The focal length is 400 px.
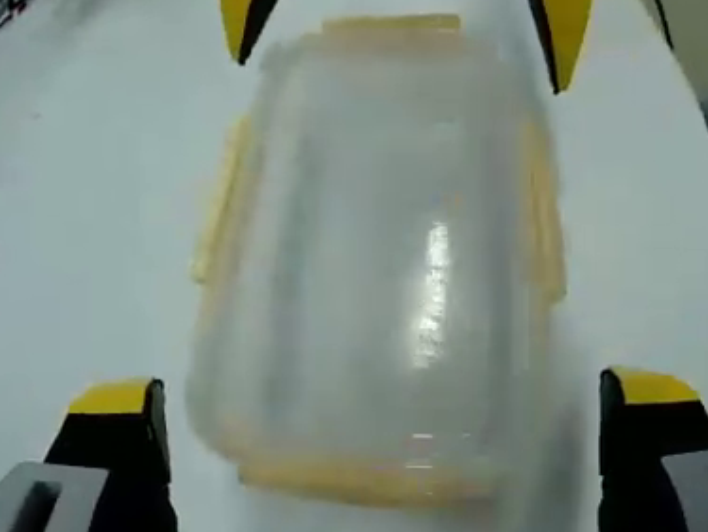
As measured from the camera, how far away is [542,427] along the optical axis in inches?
6.20

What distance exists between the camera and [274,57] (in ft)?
0.835

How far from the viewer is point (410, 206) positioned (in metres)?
0.201

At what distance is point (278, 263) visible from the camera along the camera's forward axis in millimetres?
205

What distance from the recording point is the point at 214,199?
225 millimetres

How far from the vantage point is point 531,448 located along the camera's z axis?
156 millimetres

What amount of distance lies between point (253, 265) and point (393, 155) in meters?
0.096

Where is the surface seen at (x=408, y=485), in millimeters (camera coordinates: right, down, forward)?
(22, 101, 161)

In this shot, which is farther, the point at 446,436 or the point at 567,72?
the point at 446,436

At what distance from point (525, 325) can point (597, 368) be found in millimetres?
43

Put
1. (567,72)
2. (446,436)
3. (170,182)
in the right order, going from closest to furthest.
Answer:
(567,72)
(446,436)
(170,182)

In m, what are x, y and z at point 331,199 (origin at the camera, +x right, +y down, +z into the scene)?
(-0.012, -0.035, 0.211)

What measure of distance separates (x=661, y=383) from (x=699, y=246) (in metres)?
0.144

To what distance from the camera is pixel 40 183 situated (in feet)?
0.877

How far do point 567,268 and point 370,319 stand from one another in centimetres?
9.9

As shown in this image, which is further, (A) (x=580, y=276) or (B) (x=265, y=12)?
(A) (x=580, y=276)

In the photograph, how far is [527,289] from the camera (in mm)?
178

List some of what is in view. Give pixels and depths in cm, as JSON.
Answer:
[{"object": "big white desk", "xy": [51, 232], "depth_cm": 24.6}]
